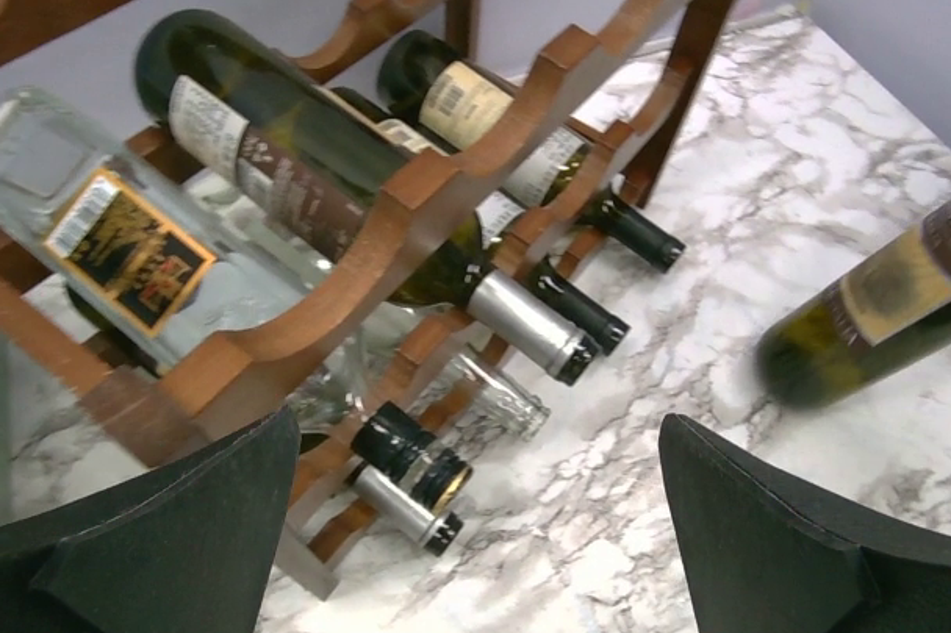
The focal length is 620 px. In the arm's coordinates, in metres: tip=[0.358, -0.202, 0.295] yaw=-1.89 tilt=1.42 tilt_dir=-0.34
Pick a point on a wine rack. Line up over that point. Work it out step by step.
Wine rack: pixel (238, 375)
Where the gripper would land: (446, 609)
Gap right in the image ≈ -0.065 m
Gap up in the image ≈ 0.021 m
Image right, in the arm's axes = (cos(yaw), sin(yaw)) = (cos(-1.89), sin(-1.89)) = (-0.314, -0.949)
Image up, in the arm's axes = (-sin(yaw), cos(yaw)) = (0.949, -0.314)
Move = gap right × image right + gap up × image up = -0.065 × (-0.314, -0.949) + 0.021 × (0.949, -0.314) = (0.040, 0.055) m
Target = tip + move = (0.358, -0.202) + (0.040, 0.055) = (0.398, -0.147) m
Length of the move = √(0.040² + 0.055²) = 0.068 m
Lined up before the move (within 0.02 m)? 0.068 ≥ 0.02, so no
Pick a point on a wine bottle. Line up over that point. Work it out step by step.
Wine bottle: pixel (432, 89)
Where the gripper would land: (446, 609)
Gap right in the image ≈ -0.031 m
Gap up in the image ≈ 0.377 m
Image right, in the arm's axes = (cos(yaw), sin(yaw)) = (cos(-1.89), sin(-1.89)) = (-0.314, -0.949)
Image up, in the arm's axes = (-sin(yaw), cos(yaw)) = (0.949, -0.314)
Move = gap right × image right + gap up × image up = -0.031 × (-0.314, -0.949) + 0.377 × (0.949, -0.314) = (0.368, -0.089) m
Target = tip + move = (0.358, -0.202) + (0.368, -0.089) = (0.726, -0.291) m
Length of the move = √(0.368² + (-0.089)²) = 0.379 m
Lined up before the move (within 0.02 m)? 0.379 ≥ 0.02, so no
